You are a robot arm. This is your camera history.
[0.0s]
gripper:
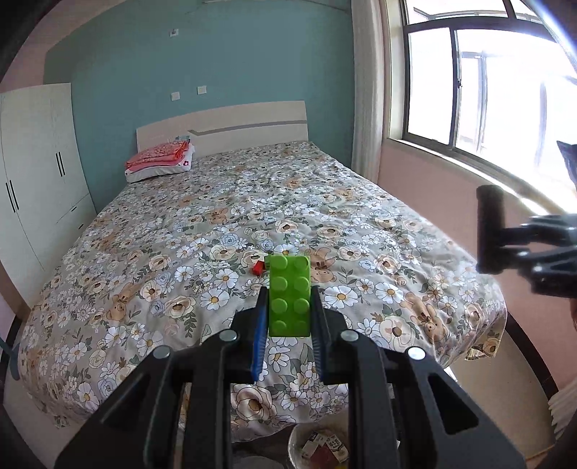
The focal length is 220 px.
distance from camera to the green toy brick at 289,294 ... 0.108 m
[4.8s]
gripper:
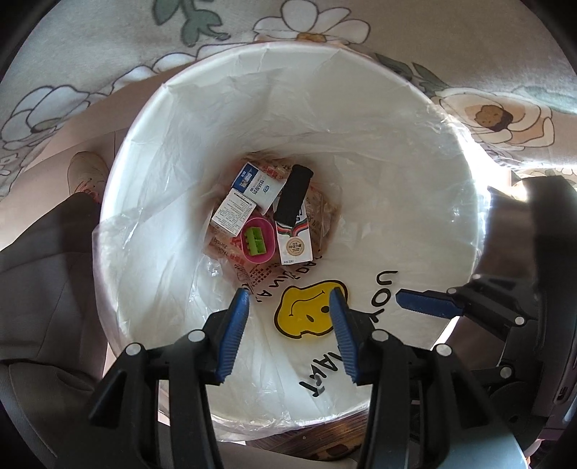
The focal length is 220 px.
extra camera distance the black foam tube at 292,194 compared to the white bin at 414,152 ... 0.171 m
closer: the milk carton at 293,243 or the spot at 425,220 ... the spot at 425,220
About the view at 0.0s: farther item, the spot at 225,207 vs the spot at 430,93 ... the spot at 430,93
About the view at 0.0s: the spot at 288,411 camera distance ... 0.336 m
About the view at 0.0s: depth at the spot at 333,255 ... 0.667 m
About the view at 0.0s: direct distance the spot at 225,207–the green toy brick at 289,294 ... 0.974 m
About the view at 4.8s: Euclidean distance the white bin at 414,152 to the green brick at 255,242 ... 0.248 m
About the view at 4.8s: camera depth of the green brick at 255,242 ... 0.326 m
